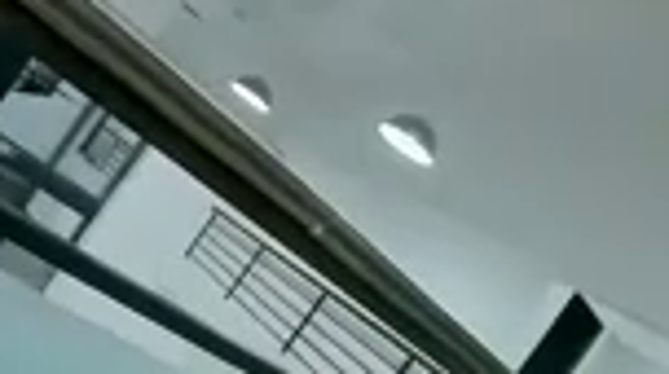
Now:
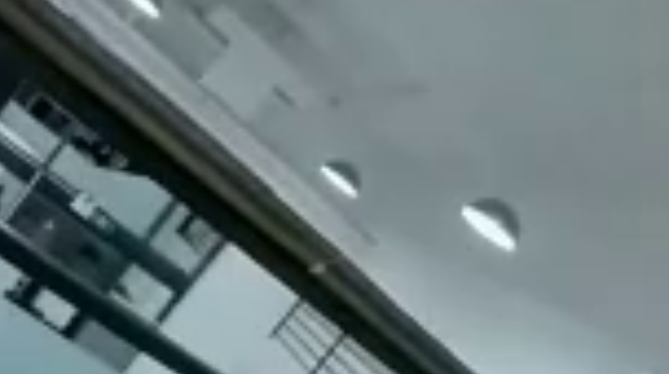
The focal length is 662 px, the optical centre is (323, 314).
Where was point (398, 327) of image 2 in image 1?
[389, 282]
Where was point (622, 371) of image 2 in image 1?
[537, 281]
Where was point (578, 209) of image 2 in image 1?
[492, 124]
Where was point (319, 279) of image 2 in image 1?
[321, 242]
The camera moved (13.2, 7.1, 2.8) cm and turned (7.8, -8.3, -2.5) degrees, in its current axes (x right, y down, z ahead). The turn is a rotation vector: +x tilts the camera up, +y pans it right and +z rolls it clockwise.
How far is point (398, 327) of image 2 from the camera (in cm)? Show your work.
Match in image 1: (389, 282)
Lens distortion: small
With the camera's turn undone = (389, 282) rotated by (-7.8, 8.3, 2.5) degrees = (488, 378)
Parallax in x = 488 - 398 = 90 px
Pixels from centre = 488 - 323 = 165 px
Depth = (focal length × move right - pixels from centre × move ahead) / parallax = (662 × 13.2 - 165 × 2.8) / 90 = (8738.4 - 462) / 90 = 8276.4 / 90 = 92.0 cm
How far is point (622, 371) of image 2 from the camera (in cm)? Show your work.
Match in image 1: (537, 281)
Lens distortion: too large to triangulate
Depth ≈ 495.9 cm
